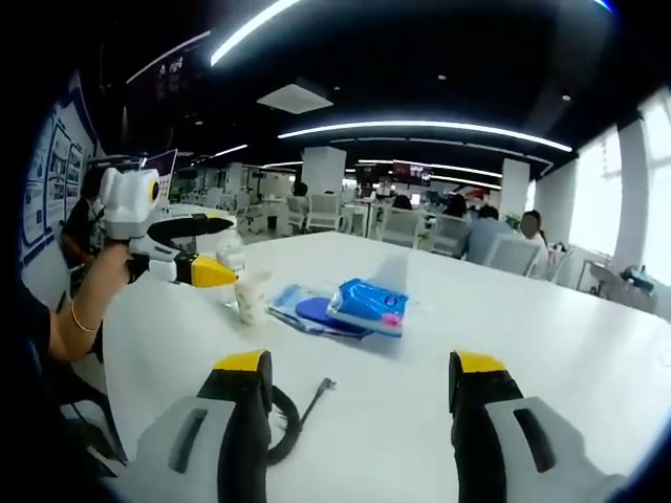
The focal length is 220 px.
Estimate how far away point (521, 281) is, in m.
0.74
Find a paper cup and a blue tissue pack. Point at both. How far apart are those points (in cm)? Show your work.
Paper cup: pixel (250, 287), depth ≈ 33.0 cm
Blue tissue pack: pixel (364, 304), depth ≈ 33.8 cm
Offset in the image plane ≈ 18.6 cm
Depth offset = 33.8 − 33.0 = 0.8 cm
Straight-line distance = √(offset in the image plane² + depth offset²) = √(18.6² + 0.8²) = 18.6 cm
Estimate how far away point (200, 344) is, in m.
0.27
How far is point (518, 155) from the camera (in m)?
4.05
